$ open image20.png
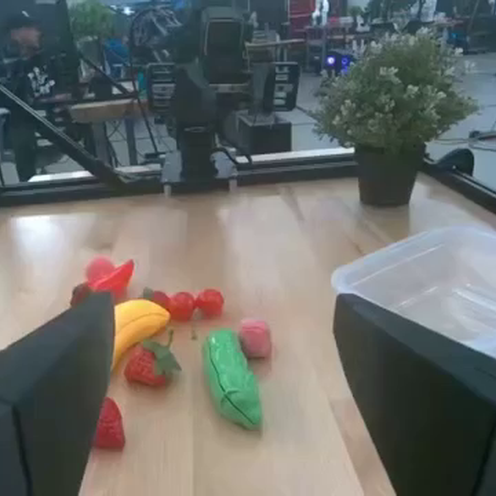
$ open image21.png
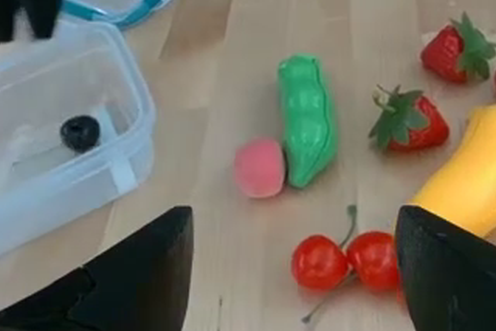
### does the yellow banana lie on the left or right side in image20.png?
left

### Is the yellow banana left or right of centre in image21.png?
right

